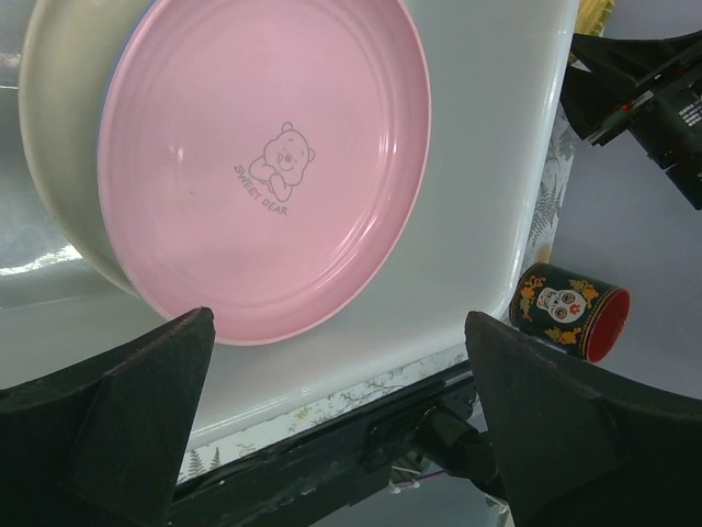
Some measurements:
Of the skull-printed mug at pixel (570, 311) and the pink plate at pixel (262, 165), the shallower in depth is the pink plate.
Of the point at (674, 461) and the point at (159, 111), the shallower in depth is the point at (674, 461).
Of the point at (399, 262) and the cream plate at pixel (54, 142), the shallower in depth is the cream plate at pixel (54, 142).
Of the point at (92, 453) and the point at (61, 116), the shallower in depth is the point at (92, 453).
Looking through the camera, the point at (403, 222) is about 0.292 meters away.
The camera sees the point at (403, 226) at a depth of 0.291 meters.
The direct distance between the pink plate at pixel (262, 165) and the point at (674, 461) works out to 0.205 meters.
